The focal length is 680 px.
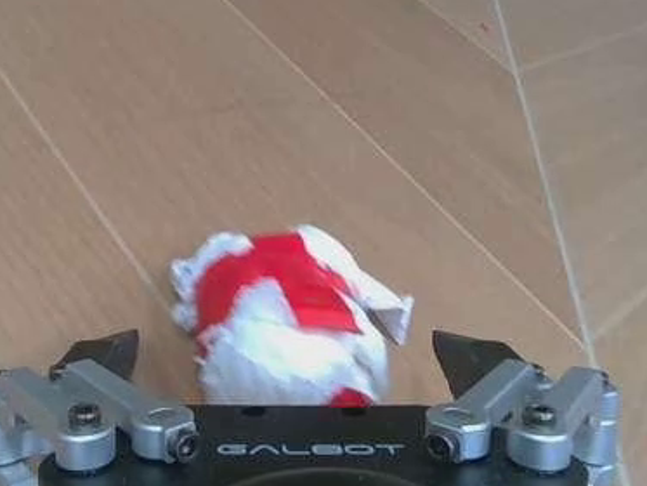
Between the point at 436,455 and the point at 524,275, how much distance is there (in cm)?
19.7

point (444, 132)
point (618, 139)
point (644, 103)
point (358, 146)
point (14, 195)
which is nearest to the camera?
point (14, 195)

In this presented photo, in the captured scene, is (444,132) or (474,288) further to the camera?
(444,132)

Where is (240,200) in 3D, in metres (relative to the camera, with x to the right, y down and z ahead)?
(-0.035, -0.018, 0.284)

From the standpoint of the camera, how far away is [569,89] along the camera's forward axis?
437mm

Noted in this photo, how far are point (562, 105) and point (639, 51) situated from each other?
134 millimetres

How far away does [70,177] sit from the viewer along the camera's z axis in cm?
26.0

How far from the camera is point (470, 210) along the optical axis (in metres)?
0.330

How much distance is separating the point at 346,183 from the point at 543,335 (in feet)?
0.346

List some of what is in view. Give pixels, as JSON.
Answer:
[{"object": "crumpled red-and-white wrapper", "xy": [288, 316]}]

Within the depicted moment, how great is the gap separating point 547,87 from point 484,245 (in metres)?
0.162

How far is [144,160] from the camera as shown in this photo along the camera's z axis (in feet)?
0.919

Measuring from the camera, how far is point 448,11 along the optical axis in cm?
45.5

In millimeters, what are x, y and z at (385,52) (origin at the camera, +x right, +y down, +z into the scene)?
(36, -111, 396)

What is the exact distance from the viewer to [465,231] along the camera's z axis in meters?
0.320

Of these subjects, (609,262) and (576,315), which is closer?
(576,315)

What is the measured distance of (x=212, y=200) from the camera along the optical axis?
279 millimetres

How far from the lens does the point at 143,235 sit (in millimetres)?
256
